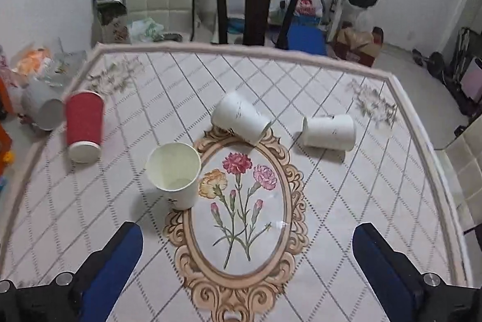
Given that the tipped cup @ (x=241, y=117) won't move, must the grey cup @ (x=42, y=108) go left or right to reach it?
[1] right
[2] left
[1]

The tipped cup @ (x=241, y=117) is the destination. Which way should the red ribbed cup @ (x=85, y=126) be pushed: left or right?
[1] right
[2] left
[1]

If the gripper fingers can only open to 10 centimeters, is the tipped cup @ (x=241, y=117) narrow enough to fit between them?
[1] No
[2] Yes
[2]

